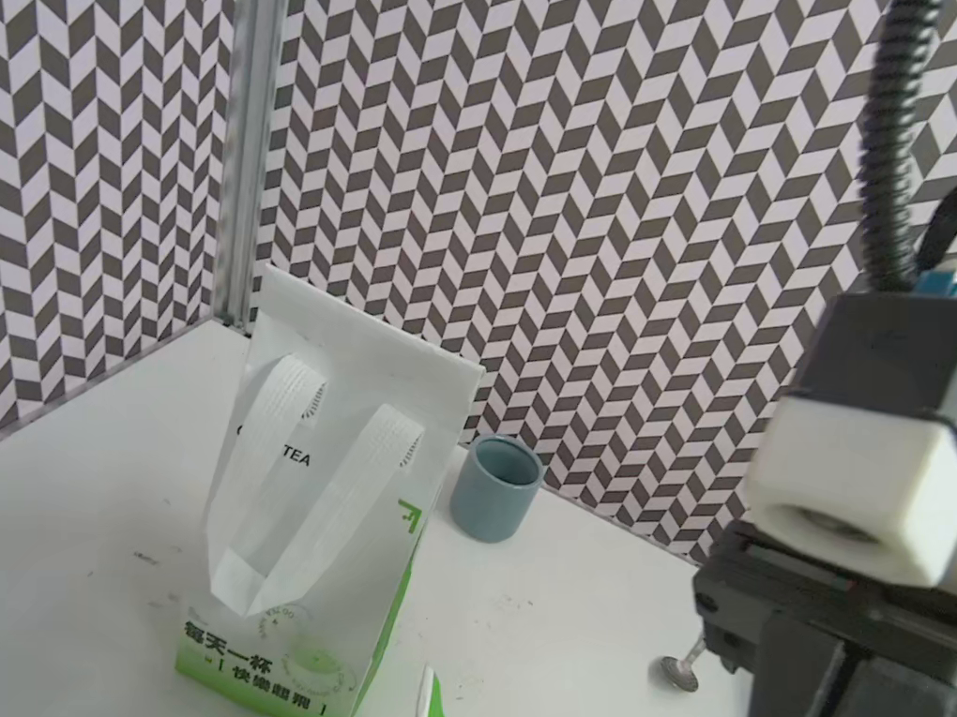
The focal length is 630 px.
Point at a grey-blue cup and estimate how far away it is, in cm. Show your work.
Location: (501, 472)
Edge pixels: (470, 535), (517, 440)
Apparent size = √((517 − 470)² + (535 − 440)²) = 106 px
Actual size ≈ 10.0 cm
Depth = focal length × actual size ÷ apparent size = 630 × 10.0 ÷ 106 = 59.4 cm
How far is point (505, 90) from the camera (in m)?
0.591
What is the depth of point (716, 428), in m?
0.694
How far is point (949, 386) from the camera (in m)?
0.107
